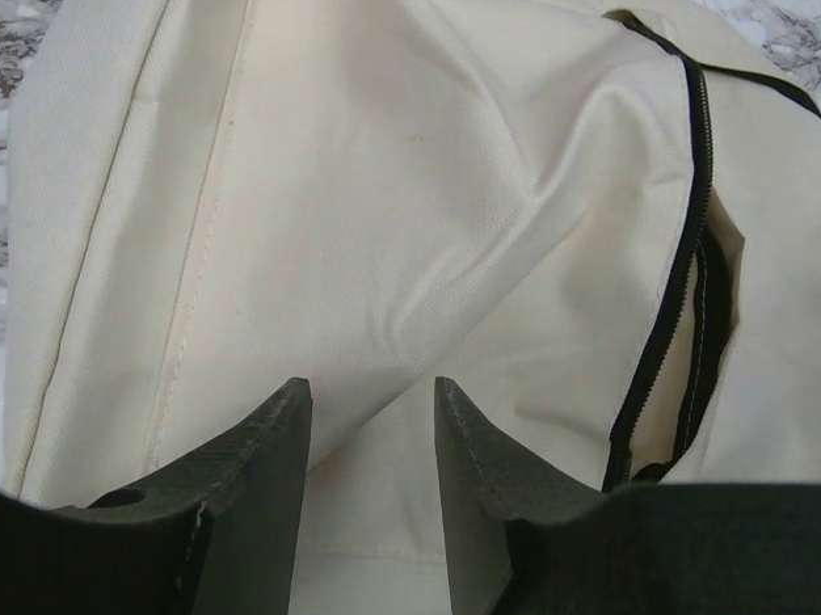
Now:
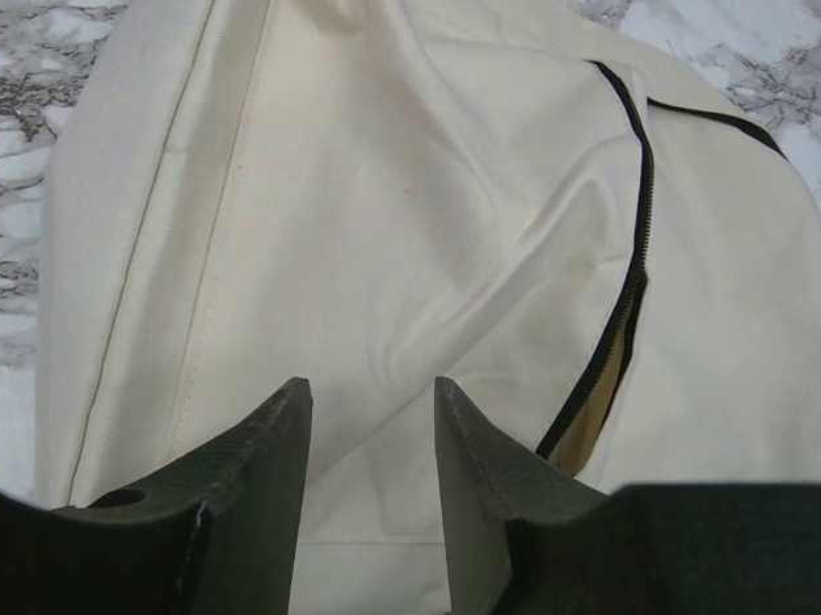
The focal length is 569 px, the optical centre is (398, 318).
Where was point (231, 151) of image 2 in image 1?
[222, 107]
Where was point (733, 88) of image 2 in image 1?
[769, 45]
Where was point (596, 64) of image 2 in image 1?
[621, 18]
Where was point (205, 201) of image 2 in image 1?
[192, 163]
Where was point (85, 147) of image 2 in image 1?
[56, 100]
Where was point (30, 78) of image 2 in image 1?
[5, 26]
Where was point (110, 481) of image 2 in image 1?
[89, 474]
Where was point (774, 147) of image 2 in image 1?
[813, 109]
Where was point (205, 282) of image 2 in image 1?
[193, 253]
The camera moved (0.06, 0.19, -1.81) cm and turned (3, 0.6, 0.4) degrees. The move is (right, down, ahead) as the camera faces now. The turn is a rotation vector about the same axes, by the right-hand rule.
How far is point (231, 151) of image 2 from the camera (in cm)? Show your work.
Match in image 1: (222, 107)
Lens distortion: small
Without the rotation = (222, 107) rotated by (-3, -0.6, -0.4) degrees = (217, 141)
Shift in x = 217 - 231 = -14 px
Pixels from centre = 217 - 398 = -181 px
Depth = (focal length * move right - pixels from centre * move ahead) / shift = (569 * 0.06 - (-181) * (-1.81)) / (-14) = (34.14 - 327.61) / (-14) = -293.47 / (-14) = 21.0 cm
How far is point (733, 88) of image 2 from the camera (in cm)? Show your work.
Match in image 1: (769, 45)
Lens distortion: small
Without the rotation = (769, 45) rotated by (-3, -0.6, -0.4) degrees = (750, 80)
Shift in x = 750 - 733 = 17 px
Pixels from centre = 750 - 398 = 352 px
Depth = (focal length * move right - pixels from centre * move ahead) / shift = (569 * 0.06 - 352 * (-1.81)) / 17 = (34.14 - (-637.12)) / 17 = 671.26 / 17 = 39.5 cm
